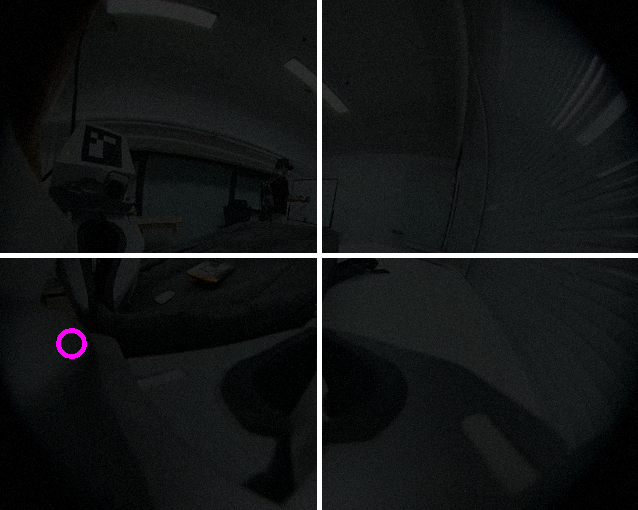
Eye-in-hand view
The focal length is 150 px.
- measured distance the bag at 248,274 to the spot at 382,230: 9.8 feet
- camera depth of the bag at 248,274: 0.6 feet
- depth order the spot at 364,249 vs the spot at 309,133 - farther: the spot at 309,133
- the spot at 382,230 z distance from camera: 9.3 feet
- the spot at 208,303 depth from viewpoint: 0.4 feet
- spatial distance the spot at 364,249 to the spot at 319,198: 7.9 feet
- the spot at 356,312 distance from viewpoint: 0.7 feet
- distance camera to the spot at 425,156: 7.0 feet
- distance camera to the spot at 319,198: 9.4 feet
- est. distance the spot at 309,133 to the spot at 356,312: 14.2 feet
